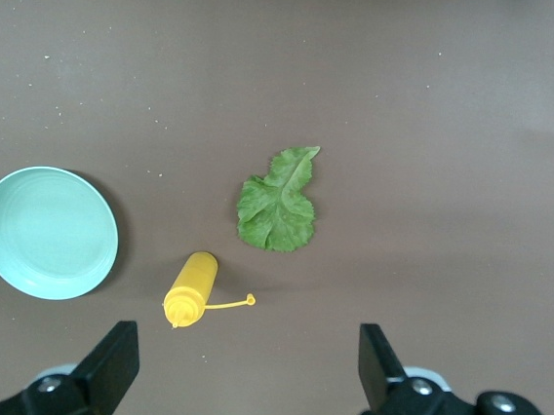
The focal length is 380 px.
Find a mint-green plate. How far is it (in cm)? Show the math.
Location: (48, 227)
Opposite edges: (3, 278), (94, 188)
Span in pixels = √((94 − 3)² + (278 − 188)²) = 128 px
True span ≈ 19.4 cm
Distance = focal length × true span / span in pixels = 380 × 19.4 / 128 = 57.6 cm
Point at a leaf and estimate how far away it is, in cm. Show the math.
Location: (276, 213)
Opposite edges: (273, 249), (280, 153)
Span in pixels = √((280 − 273)² + (249 − 153)²) = 96 px
True span ≈ 14.3 cm
Distance = focal length × true span / span in pixels = 380 × 14.3 / 96 = 56.6 cm
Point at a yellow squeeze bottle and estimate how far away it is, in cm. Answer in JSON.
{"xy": [184, 305], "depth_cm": 42.3}
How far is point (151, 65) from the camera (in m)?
0.522
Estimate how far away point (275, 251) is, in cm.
56.9
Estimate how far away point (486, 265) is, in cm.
57.3
